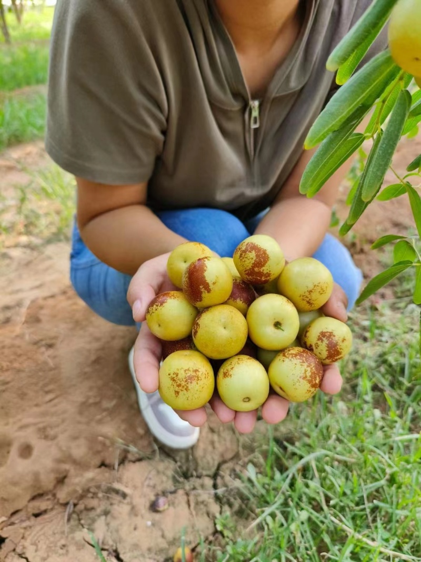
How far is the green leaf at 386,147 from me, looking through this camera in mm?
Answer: 532
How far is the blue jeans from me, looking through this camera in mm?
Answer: 873
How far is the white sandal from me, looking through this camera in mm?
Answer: 915
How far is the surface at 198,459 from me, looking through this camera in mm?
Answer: 910
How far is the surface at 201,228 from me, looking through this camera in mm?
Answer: 870
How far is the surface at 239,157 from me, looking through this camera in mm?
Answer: 860
